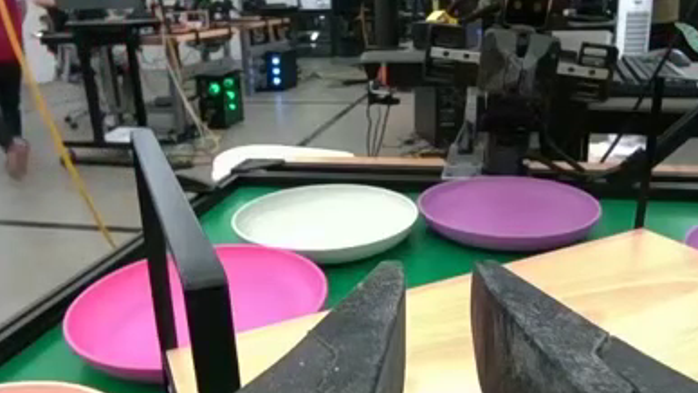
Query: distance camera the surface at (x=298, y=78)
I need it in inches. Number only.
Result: 240.2
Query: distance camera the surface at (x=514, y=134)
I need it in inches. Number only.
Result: 28.9
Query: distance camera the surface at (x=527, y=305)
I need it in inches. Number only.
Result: 3.3
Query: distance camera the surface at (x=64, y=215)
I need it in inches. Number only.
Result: 128.5
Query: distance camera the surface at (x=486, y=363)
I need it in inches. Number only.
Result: 3.7
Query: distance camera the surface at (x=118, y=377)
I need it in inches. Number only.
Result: 16.3
